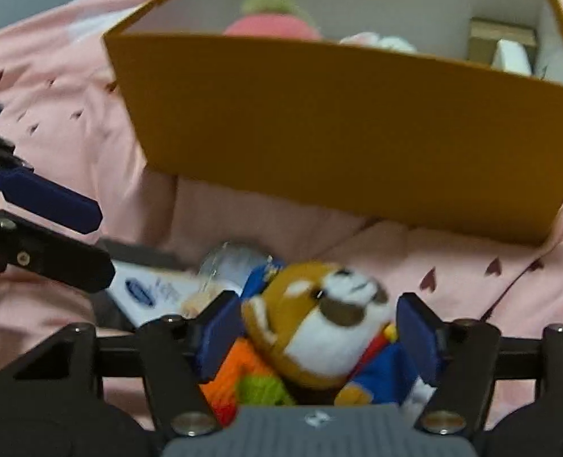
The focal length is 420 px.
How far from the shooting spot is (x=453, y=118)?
0.196 m

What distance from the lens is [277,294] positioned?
202 millimetres

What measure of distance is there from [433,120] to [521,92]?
49mm

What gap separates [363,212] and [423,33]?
0.706 ft

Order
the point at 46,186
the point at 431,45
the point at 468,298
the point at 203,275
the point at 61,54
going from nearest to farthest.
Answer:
1. the point at 46,186
2. the point at 468,298
3. the point at 203,275
4. the point at 431,45
5. the point at 61,54

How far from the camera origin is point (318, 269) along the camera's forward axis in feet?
0.685

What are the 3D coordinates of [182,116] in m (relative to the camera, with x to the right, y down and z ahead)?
(-0.067, -0.073, 0.271)

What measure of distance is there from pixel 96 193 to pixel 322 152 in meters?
0.198

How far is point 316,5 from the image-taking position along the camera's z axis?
1.266 feet

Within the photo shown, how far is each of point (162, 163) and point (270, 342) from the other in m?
0.187

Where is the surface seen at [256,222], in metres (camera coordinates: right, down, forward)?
(-0.018, -0.004, 0.309)

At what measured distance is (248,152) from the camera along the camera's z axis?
0.275 m

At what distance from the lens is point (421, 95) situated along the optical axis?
0.637 feet

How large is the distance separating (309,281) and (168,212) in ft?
0.552

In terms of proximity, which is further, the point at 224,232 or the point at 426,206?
the point at 224,232

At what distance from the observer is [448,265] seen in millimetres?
233

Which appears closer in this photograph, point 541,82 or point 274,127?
point 541,82

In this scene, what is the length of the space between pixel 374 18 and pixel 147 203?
27.5cm

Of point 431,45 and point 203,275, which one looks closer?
point 203,275

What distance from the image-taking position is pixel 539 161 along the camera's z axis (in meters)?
0.192

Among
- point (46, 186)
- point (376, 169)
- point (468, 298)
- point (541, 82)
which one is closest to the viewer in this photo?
point (541, 82)

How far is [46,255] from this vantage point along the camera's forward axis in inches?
5.74

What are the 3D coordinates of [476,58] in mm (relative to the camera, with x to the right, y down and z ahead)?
(168, -147, 321)
